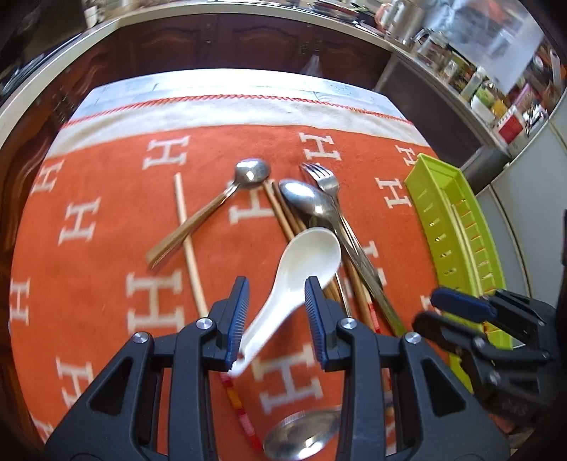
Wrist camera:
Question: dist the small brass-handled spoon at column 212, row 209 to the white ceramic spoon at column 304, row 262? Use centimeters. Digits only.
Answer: 8.5

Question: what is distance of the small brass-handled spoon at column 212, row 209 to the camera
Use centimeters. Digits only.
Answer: 17.4

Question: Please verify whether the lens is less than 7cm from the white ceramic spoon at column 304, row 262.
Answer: no

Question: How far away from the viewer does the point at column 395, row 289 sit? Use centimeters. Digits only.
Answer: 17.9

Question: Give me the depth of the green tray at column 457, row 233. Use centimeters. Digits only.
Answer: 17.1

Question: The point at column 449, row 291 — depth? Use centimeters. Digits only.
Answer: 12.0

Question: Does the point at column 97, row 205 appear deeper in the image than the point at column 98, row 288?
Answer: yes

